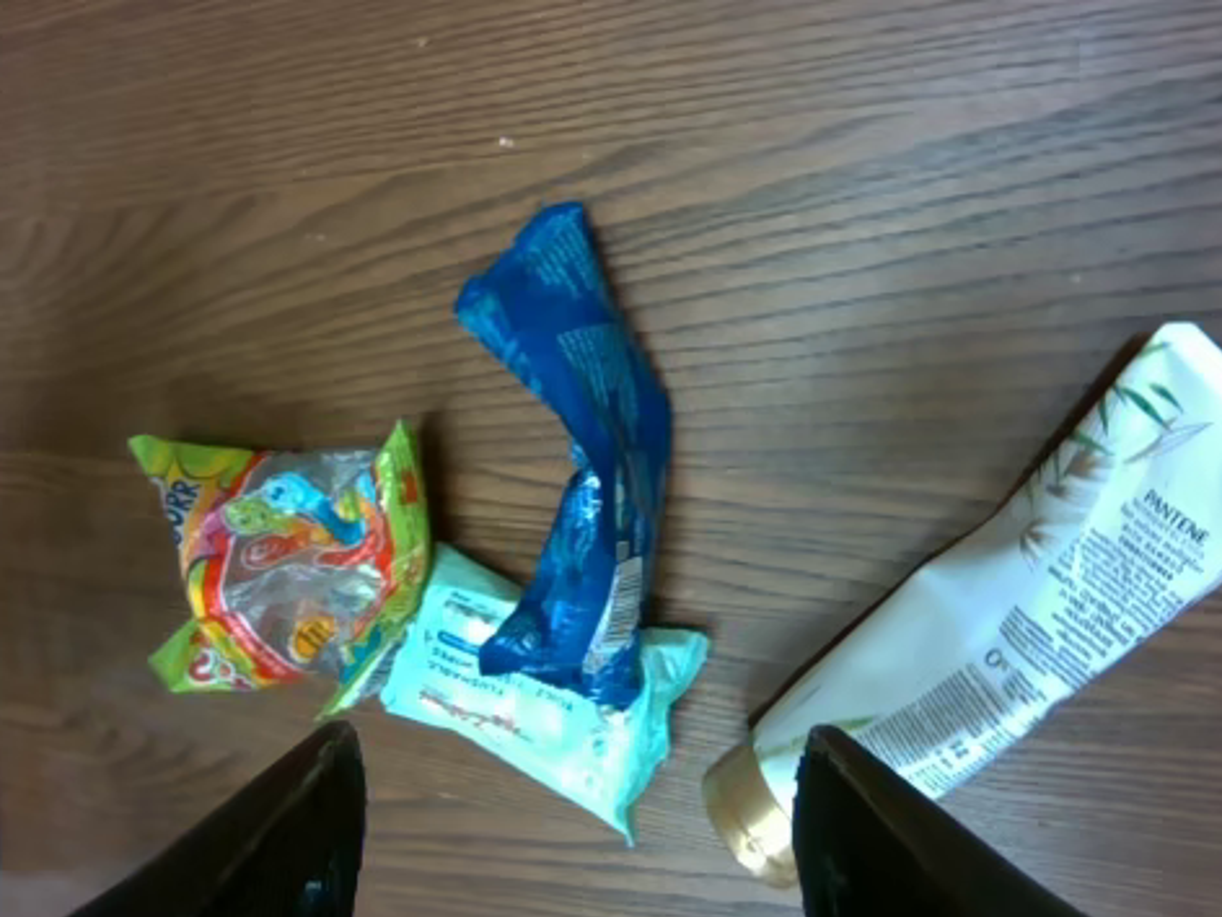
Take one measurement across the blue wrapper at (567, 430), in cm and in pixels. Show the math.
True size ≈ 17.7 cm
Edges: (553, 208), (585, 694)
Size in the image = √((585 - 553)² + (694 - 208)²) = 487 px
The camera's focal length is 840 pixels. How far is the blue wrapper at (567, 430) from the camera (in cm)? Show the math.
Distance = focal length × true size / size in the image = 840 × 17.7 / 487 = 30.5 cm
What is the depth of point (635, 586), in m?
0.290
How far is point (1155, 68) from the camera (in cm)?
23.8
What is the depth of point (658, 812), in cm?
35.4
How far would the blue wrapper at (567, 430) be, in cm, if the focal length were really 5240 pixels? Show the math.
Distance = focal length × true size / size in the image = 5240 × 17.7 / 487 = 190.4 cm
